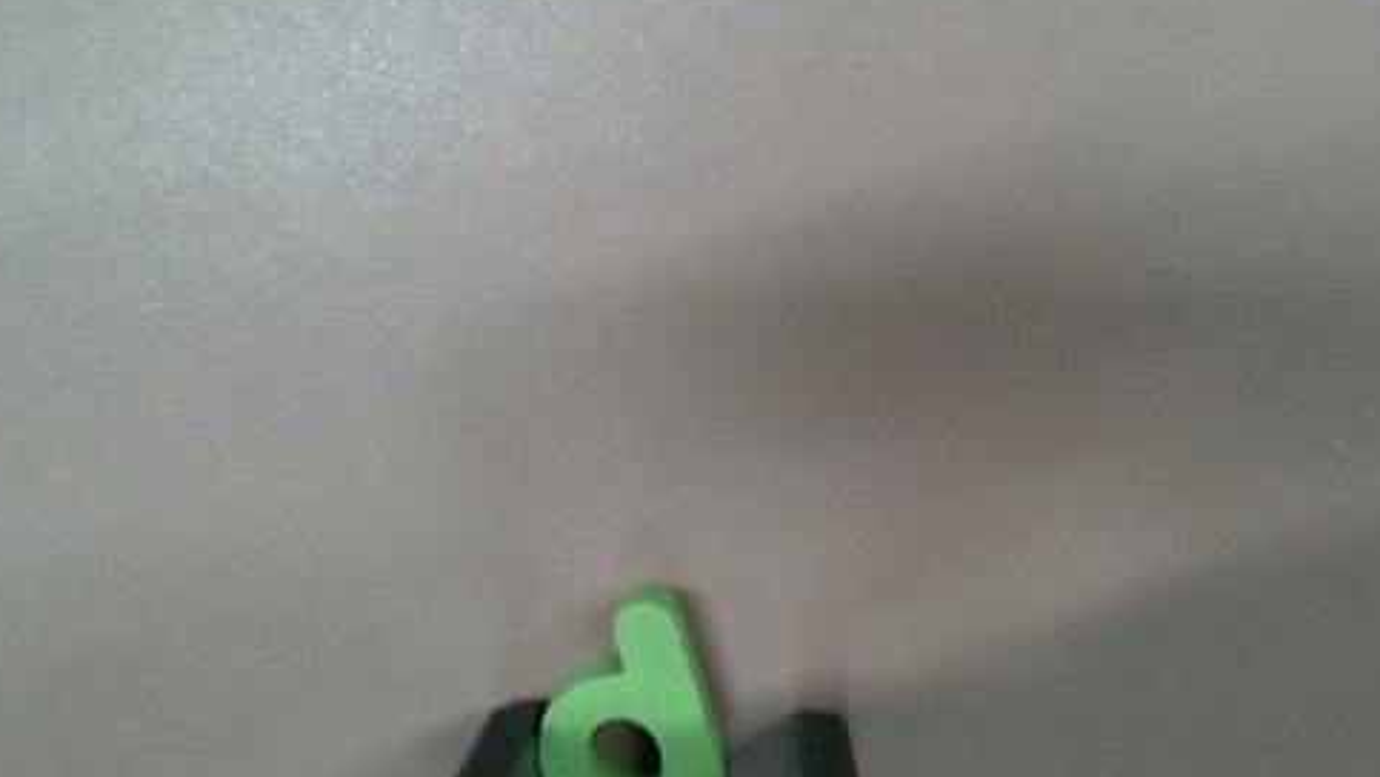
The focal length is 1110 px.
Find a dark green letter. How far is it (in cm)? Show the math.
Location: (632, 718)
Edges: (537, 746), (709, 692)
Size in pixels = √((709 − 537)² + (746 − 692)²) = 180 px
True size ≈ 2.5 cm
Depth = focal length × true size ÷ size in pixels = 1110 × 2.5 ÷ 180 = 15.4 cm
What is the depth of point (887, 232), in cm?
14.4
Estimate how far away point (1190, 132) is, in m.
0.140
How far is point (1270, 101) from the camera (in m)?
0.139
